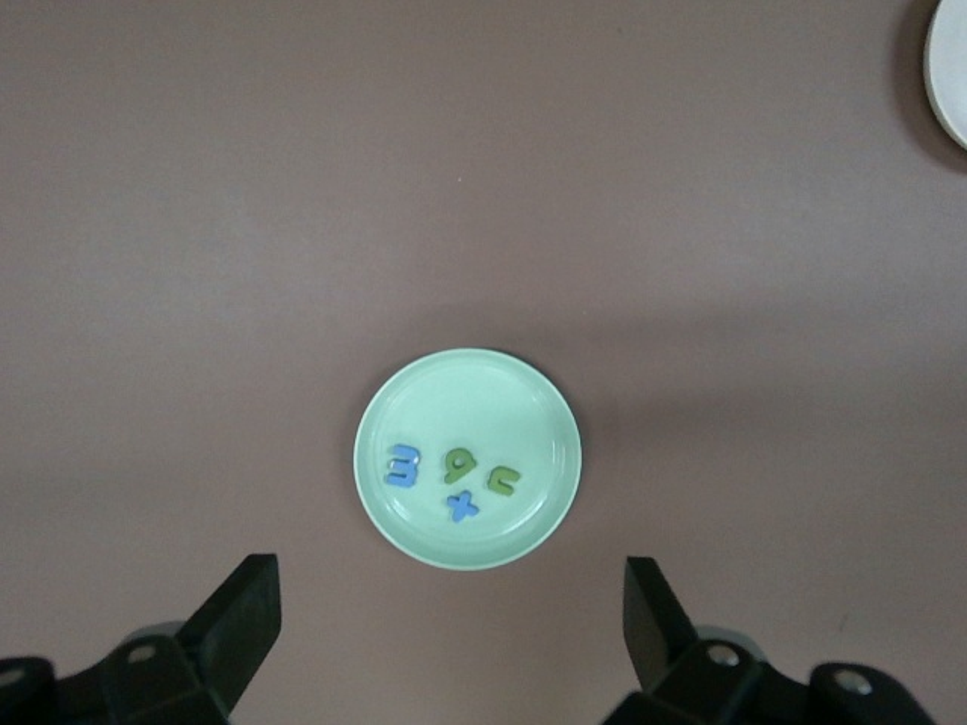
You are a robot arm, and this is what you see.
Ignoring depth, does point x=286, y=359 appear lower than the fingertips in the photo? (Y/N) N.
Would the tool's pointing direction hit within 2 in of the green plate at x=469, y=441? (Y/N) Y.
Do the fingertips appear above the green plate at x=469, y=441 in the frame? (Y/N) N.
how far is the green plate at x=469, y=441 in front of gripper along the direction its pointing About 370 mm.
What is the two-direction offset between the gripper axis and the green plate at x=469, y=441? Left 8 mm and down 37 mm.
